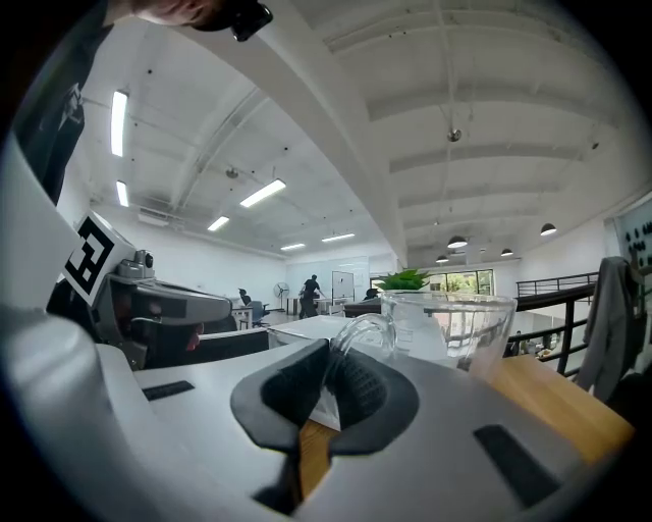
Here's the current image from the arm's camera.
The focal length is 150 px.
Camera-to-point at (389,179) range, in m? A rough figure will do. Return JSON. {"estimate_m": 3.5}
Please estimate how far the point at (292,174) lies from the point at (290,259). In m, please. A rough figure will do. Return JSON. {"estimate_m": 4.5}
Is the point at (290,259) nearer to the point the photo was taken from than the point at (186,251)? Return JSON. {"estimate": false}
Looking from the camera, how much further away is the point at (343,293) than the point at (292,174), in m? A rough figure will do. Return JSON. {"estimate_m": 2.4}
The point at (272,148) vs the point at (294,223), which is nearer the lens? Return JSON. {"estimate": "point at (272,148)"}
